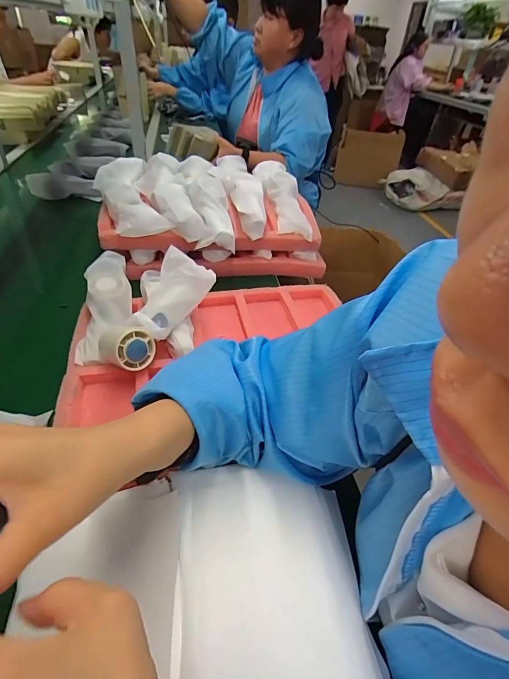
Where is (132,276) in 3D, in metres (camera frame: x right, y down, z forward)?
(-0.230, -0.118, 0.685)

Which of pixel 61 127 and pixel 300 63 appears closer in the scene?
pixel 300 63

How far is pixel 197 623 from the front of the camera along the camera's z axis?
0.270 m

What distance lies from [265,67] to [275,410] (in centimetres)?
121.1

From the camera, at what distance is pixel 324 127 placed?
47.52 inches

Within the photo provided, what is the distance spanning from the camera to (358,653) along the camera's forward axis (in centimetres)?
26.3

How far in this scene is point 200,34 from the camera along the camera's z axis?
3.835ft

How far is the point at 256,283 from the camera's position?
737 millimetres

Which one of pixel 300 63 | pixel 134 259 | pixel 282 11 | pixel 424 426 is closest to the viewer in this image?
pixel 424 426

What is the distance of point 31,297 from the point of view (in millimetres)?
748

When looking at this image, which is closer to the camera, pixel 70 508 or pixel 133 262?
pixel 70 508

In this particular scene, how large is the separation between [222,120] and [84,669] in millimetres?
1969

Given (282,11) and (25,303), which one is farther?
(282,11)

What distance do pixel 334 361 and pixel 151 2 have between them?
1.476m

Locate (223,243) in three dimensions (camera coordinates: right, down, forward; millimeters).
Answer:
(-56, -171, 655)

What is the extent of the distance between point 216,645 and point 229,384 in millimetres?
192

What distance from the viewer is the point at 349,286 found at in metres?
1.516

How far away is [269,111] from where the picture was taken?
1.206 meters

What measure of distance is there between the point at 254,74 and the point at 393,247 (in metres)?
0.773

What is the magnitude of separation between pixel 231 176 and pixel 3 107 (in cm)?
96.4

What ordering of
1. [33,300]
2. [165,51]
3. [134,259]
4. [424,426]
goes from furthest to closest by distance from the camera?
[165,51] > [33,300] > [134,259] > [424,426]

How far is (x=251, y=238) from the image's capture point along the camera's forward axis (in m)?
0.685

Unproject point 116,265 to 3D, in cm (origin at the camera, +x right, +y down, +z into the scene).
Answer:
(-21.3, -11.4, 56.3)
